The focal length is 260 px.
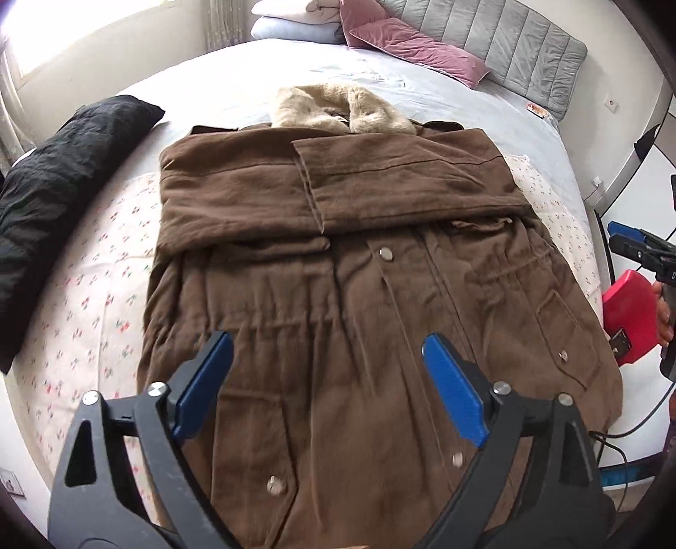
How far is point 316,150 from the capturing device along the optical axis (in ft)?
1.053

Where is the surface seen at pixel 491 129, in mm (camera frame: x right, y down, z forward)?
(465, -390, 558)

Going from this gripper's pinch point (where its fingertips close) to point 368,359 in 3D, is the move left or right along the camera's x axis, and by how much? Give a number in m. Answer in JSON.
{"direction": "right", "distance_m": 0.034}

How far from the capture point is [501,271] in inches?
10.29

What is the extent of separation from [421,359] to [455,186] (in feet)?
0.788

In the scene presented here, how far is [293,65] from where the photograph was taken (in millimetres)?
687

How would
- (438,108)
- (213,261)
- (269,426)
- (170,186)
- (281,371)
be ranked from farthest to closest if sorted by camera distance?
(438,108) → (170,186) → (213,261) → (281,371) → (269,426)

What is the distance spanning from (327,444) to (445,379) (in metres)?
0.127

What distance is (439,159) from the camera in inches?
13.58

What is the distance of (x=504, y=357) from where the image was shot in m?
0.211

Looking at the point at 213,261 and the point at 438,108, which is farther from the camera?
the point at 438,108

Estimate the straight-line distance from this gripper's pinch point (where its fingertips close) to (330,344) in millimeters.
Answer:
85

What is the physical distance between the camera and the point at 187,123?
1.415ft

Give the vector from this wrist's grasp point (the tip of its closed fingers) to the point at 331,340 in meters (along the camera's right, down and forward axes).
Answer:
(0.002, 0.027, 0.082)

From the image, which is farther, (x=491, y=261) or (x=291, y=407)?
(x=491, y=261)

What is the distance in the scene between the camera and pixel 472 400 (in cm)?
6.7

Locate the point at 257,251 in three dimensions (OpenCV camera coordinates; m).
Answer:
(-0.067, -0.015, 0.243)

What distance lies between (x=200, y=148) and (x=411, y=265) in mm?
302

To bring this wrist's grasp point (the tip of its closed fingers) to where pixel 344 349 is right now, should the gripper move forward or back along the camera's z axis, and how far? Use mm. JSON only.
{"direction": "forward", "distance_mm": 80}

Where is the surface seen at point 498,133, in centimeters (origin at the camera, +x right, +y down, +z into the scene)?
(48.5, -38.0, 55.3)

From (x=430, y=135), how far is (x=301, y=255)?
0.339m

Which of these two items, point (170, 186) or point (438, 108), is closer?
point (170, 186)

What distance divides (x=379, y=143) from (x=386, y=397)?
33.5cm

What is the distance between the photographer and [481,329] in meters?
0.226

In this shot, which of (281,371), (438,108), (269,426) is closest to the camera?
(269,426)

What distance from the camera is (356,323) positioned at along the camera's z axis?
223 mm

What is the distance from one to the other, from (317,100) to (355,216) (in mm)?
304
